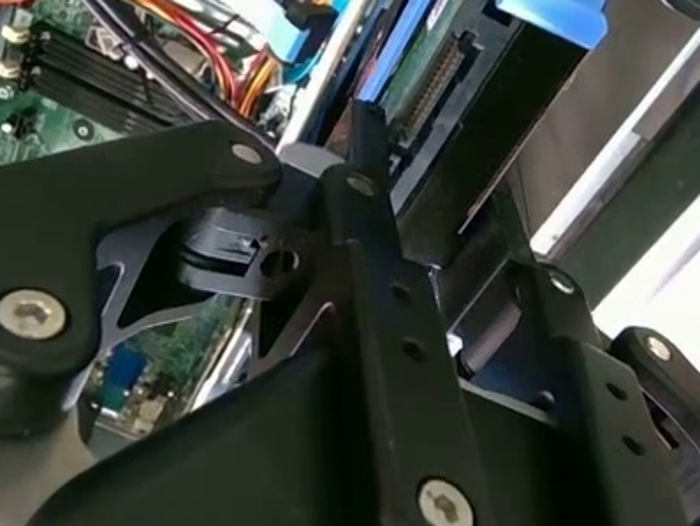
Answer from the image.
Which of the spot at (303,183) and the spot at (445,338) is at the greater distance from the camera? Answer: spot at (303,183)
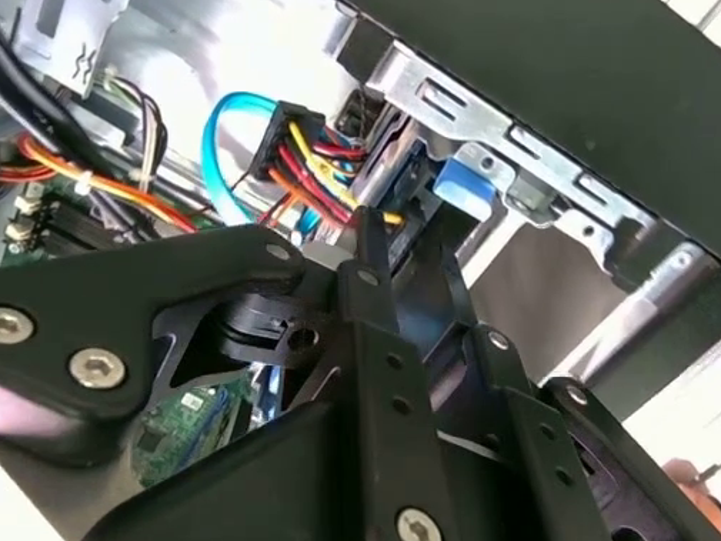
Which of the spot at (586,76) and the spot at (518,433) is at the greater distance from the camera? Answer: spot at (586,76)
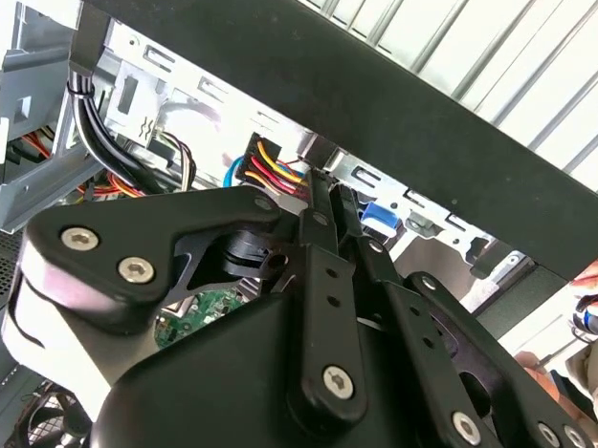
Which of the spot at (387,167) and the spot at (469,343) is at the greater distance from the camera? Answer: spot at (387,167)
